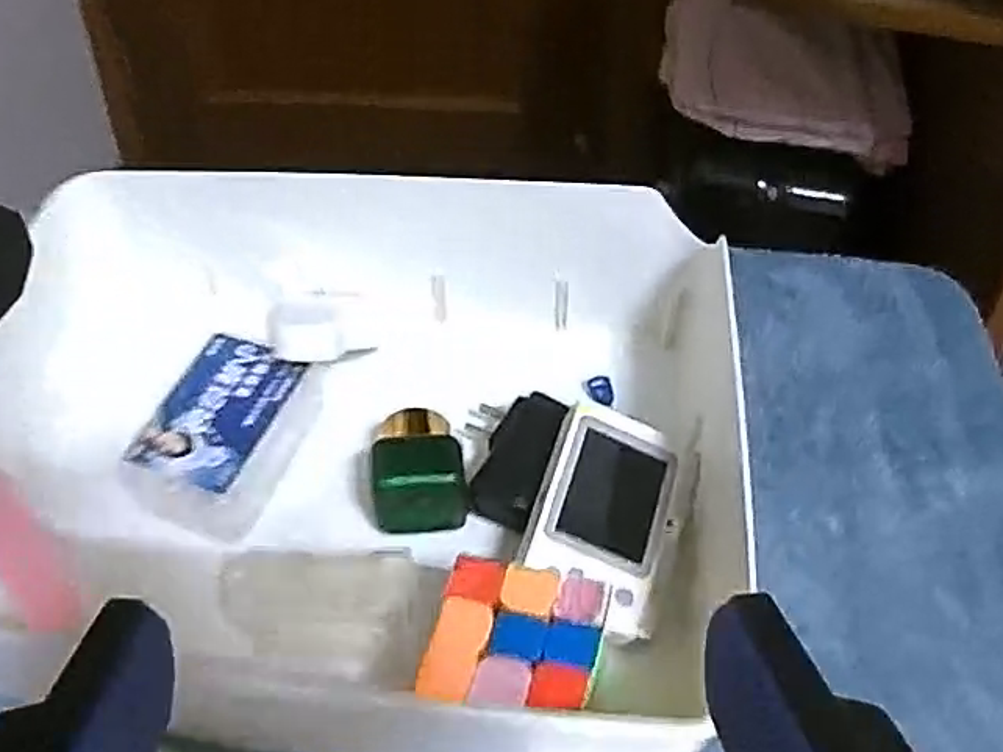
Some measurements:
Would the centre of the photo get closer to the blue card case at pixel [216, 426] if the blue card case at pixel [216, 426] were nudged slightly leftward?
no
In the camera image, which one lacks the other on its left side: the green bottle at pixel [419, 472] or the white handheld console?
the green bottle
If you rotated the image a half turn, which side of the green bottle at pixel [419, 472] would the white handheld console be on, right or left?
left
